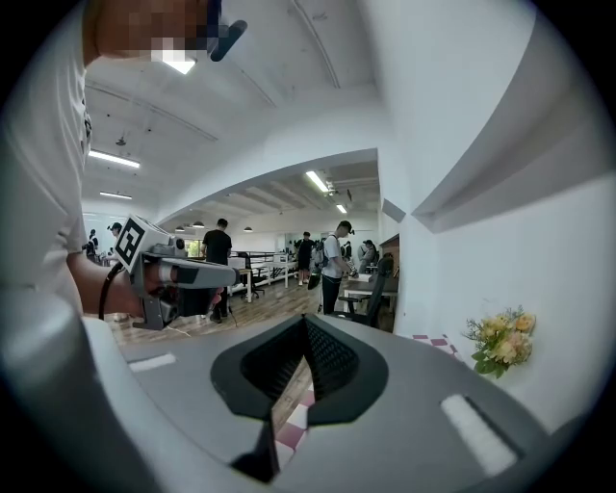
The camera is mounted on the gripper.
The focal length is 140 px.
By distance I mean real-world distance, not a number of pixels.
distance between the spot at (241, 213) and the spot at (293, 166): 439 cm
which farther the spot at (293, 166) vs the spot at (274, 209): the spot at (274, 209)
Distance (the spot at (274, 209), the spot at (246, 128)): 324 cm
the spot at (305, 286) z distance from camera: 481 cm
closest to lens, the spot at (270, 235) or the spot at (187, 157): the spot at (187, 157)
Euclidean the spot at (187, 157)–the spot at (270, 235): 355 cm
